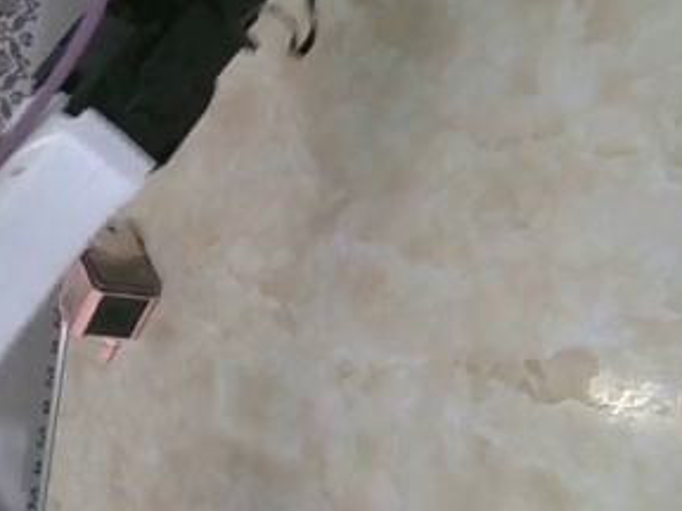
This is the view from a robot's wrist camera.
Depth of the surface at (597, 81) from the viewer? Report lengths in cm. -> 44.5 cm
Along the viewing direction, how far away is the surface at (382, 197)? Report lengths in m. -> 0.542 m
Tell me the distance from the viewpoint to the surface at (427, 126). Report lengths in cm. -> 52.3 cm
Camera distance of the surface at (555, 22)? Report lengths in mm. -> 467 mm
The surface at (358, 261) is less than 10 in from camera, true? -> No
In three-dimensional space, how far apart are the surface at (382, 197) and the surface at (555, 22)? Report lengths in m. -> 0.138 m
